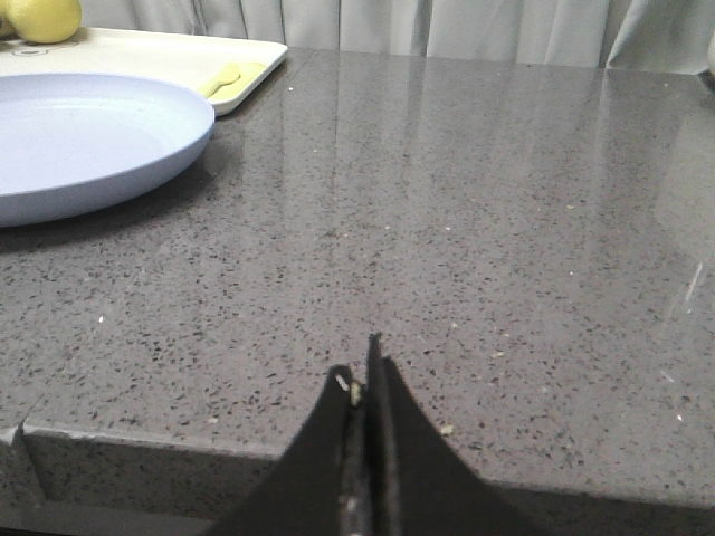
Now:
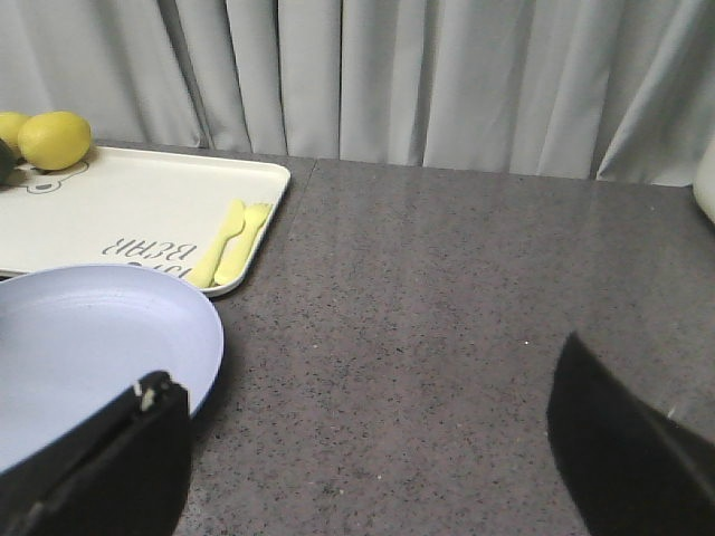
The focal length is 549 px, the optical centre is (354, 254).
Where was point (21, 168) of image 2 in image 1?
[10, 42]
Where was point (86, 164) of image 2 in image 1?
[76, 42]
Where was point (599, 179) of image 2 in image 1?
[609, 67]
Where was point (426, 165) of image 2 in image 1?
[429, 55]
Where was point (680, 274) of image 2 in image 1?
[700, 123]
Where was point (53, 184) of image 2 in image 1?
[39, 51]
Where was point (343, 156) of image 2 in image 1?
[343, 47]
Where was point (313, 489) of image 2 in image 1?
[314, 233]
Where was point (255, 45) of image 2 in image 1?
out of view
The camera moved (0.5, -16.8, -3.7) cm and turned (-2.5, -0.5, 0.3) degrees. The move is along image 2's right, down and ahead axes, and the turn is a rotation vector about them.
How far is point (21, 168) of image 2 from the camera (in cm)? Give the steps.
Match in image 1: (10, 42)
Lens distortion: small
With the camera's turn undone = (10, 42) rotated by (2.5, 0.5, -0.3) degrees = (9, 17)
Disparity in y = 17 - 168 = -151 px
Pixels from centre = 17 - 254 = -237 px
Depth = (focal length * move down - pixels from centre * move ahead) / disparity = (549 * (-16.8) - (-237) * (-3.7)) / (-151) = (-9223.2 - 876.9) / (-151) = -10100.1 / (-151) = 66.9 cm
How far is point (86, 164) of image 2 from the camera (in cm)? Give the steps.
Match in image 1: (76, 42)
Lens distortion: small
With the camera's turn undone = (76, 42) rotated by (2.5, 0.5, -0.3) degrees = (76, 16)
Disparity in y = 16 - 164 = -148 px
Pixels from centre = 16 - 254 = -238 px
Depth = (focal length * move down - pixels from centre * move ahead) / disparity = (549 * (-16.8) - (-238) * (-3.7)) / (-148) = (-9223.2 - 880.6) / (-148) = -10103.8 / (-148) = 68.3 cm
